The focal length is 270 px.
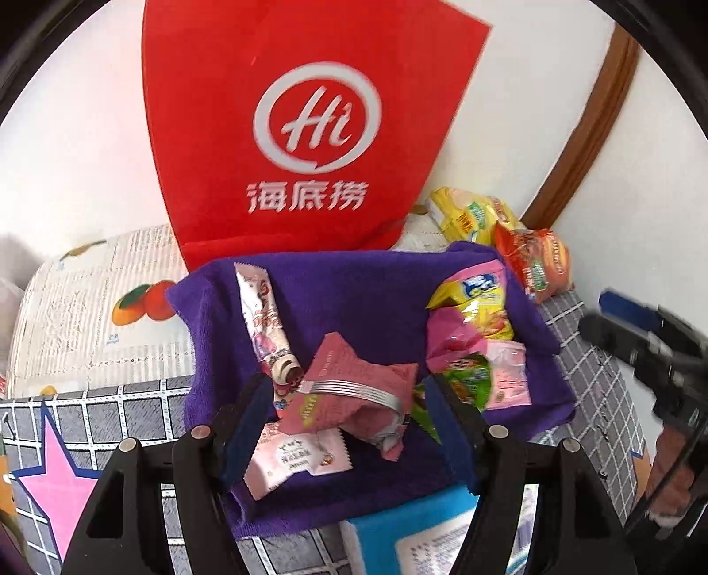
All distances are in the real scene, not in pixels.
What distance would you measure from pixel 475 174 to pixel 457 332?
0.329 metres

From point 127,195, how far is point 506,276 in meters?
0.465

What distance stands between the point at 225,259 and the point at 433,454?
0.237m

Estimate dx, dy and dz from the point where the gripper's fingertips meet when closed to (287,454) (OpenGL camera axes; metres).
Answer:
(-0.039, -0.059, -0.023)

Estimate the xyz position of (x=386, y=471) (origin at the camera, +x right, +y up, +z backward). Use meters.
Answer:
(0.027, -0.119, -0.171)

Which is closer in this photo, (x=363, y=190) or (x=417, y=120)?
(x=417, y=120)

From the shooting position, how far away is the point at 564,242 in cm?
49.2

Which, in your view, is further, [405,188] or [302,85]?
[405,188]

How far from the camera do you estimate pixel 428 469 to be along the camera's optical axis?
0.589ft

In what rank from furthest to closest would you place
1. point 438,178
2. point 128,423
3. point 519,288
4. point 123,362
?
1. point 438,178
2. point 519,288
3. point 123,362
4. point 128,423

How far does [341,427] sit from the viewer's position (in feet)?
0.568

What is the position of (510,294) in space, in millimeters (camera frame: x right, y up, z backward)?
(191, 16, -281)

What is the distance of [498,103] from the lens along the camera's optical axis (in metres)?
0.274

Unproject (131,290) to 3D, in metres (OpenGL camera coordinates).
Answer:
(-0.225, 0.017, -0.215)

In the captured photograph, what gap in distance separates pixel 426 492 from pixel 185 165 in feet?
0.867

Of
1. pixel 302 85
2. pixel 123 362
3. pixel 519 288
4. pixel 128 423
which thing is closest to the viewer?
pixel 302 85

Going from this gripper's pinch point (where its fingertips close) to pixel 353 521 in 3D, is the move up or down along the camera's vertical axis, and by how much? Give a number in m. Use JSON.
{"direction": "down", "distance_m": 0.083}

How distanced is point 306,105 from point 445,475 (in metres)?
0.270

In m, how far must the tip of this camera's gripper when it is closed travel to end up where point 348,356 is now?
0.046

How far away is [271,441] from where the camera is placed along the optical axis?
0.516 ft

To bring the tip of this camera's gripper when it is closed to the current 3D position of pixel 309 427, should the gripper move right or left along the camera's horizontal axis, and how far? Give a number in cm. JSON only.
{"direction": "left", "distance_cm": 2.5}

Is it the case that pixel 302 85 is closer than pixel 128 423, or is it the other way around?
pixel 302 85

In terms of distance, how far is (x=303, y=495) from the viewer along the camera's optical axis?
0.144 meters

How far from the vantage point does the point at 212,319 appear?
0.185 metres

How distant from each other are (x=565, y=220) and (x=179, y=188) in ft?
2.383

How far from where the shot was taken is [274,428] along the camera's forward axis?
0.540ft

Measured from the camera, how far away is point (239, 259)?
0.217 m
